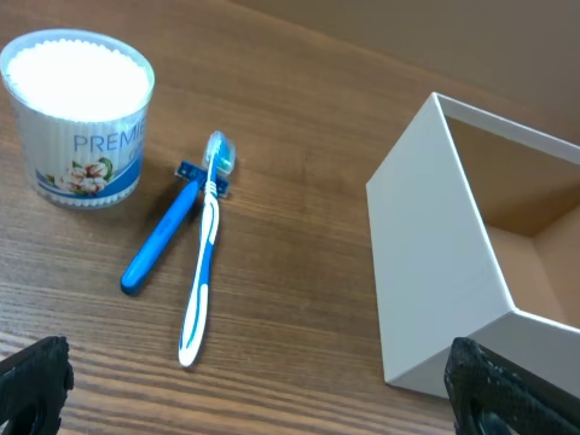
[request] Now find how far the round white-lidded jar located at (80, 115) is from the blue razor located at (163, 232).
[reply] That's roughly 8.4 cm.
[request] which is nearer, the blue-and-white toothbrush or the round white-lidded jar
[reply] Should be the round white-lidded jar.
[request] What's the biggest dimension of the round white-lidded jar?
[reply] That's around 10.9 cm.
